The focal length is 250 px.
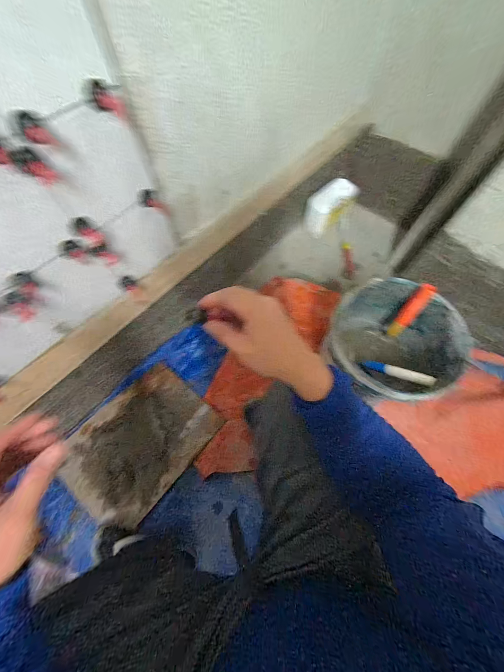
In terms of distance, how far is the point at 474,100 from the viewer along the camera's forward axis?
2.227ft

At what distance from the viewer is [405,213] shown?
96.7 centimetres

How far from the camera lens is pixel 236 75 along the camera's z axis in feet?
1.598

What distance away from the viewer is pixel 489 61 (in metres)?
0.626

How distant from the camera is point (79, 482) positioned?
0.704 meters

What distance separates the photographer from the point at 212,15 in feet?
1.259

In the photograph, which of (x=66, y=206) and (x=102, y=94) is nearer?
(x=102, y=94)

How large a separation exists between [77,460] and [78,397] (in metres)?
0.209

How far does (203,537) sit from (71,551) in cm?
35.2

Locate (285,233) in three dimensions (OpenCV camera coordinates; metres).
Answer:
(0.140, -0.432, 1.053)

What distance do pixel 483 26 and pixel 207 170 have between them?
76.9 cm

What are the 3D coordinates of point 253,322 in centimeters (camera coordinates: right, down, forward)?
(0.2, -1.5, 27.5)

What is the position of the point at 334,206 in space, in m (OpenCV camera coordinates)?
(0.343, -0.540, 1.040)

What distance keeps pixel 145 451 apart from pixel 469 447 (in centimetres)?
102.6

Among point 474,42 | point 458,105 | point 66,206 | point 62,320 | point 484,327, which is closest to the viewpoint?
point 66,206

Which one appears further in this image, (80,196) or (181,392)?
(181,392)

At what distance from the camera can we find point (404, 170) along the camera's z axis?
2.908 feet

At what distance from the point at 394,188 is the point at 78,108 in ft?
3.359

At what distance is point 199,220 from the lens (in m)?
0.618

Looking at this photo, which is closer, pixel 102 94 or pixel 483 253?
pixel 102 94

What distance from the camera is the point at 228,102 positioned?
1.660 feet

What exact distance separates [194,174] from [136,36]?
21.2cm

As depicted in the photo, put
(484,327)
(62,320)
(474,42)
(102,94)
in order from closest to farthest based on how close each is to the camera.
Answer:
1. (102,94)
2. (62,320)
3. (474,42)
4. (484,327)
